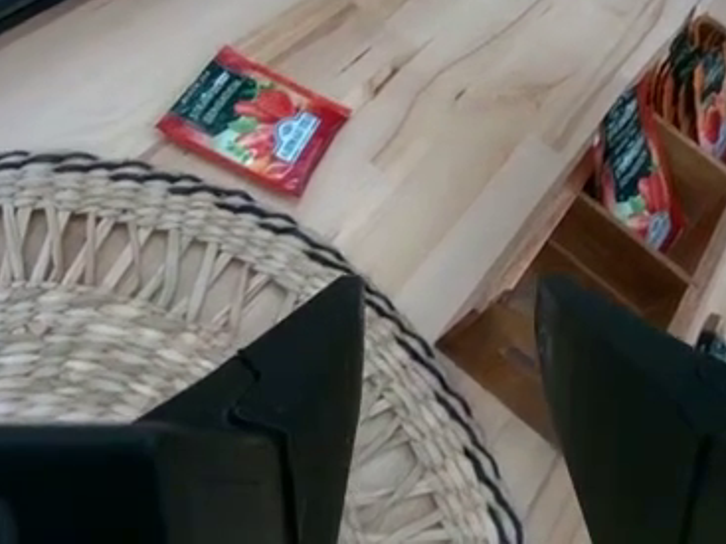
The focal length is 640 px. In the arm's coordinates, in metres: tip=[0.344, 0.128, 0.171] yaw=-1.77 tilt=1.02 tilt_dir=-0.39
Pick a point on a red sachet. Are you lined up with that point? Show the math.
Red sachet: at (248, 119)
Going straight down, the gripper lands at: (294, 502)
Offset right in the image ≈ -0.042 m
Offset up in the image ≈ 0.168 m
Image right, in the arm's axes = (cos(yaw), sin(yaw)) = (cos(-1.77), sin(-1.77)) = (-0.198, -0.980)
Image up, in the arm's axes = (-sin(yaw), cos(yaw)) = (0.980, -0.198)
Move = offset right × image right + offset up × image up = -0.042 × (-0.198, -0.980) + 0.168 × (0.980, -0.198) = (0.173, 0.008) m
Target = tip + move = (0.344, 0.128) + (0.173, 0.008) = (0.517, 0.136) m
Distance to move = √(0.173² + 0.008²) = 0.173 m
Lined up (within 0.02 m)? 0.173 ≥ 0.02, so no
